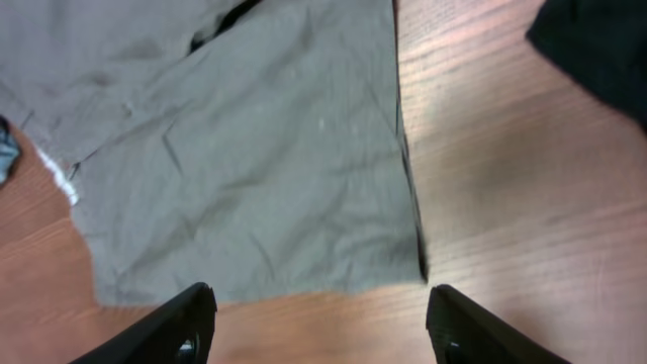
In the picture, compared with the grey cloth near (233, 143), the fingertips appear lower.
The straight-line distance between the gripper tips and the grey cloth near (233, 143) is 28.3 cm.
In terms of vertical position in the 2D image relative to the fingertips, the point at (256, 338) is further down.
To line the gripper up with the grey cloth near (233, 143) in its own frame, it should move 9.5 cm left and 3.8 cm down.
